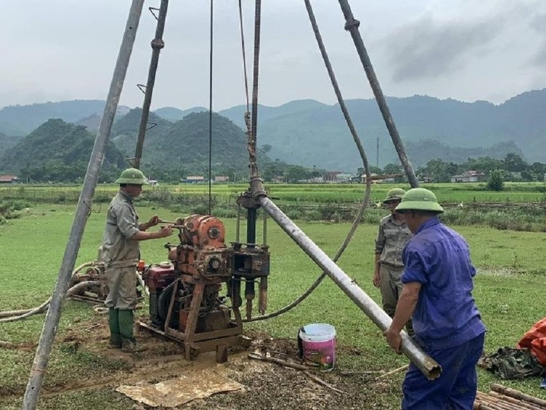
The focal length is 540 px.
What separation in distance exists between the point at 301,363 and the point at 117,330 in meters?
2.39

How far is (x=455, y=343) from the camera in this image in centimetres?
381

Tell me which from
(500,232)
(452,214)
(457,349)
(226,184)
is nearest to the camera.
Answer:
(457,349)

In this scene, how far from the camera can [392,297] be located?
7.16 meters

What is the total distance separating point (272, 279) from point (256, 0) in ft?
23.3

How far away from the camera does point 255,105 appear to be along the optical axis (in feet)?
22.2

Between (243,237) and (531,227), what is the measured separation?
13.8 meters

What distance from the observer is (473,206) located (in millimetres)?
33456

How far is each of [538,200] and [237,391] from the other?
123 ft

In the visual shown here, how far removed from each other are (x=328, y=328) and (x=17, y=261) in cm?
1136

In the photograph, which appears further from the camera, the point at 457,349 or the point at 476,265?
the point at 476,265

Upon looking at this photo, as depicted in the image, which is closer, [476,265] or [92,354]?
[92,354]

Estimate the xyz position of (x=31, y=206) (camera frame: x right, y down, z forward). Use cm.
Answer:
(-1810, 12, 4047)

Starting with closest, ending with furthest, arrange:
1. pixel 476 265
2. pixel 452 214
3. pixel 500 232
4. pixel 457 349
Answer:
1. pixel 457 349
2. pixel 476 265
3. pixel 500 232
4. pixel 452 214

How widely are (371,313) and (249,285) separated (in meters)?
2.65

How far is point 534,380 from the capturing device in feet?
19.5

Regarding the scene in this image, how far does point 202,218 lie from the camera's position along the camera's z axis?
6.73 m

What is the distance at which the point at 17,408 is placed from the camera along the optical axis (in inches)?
198

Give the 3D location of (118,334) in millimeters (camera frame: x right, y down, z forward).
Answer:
(-1974, 1651, 6891)

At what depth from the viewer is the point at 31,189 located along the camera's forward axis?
5902 cm

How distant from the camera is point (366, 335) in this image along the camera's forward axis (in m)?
7.71

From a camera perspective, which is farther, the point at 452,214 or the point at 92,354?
the point at 452,214

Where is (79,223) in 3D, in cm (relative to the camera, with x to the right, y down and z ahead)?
(-157, 15, 439)
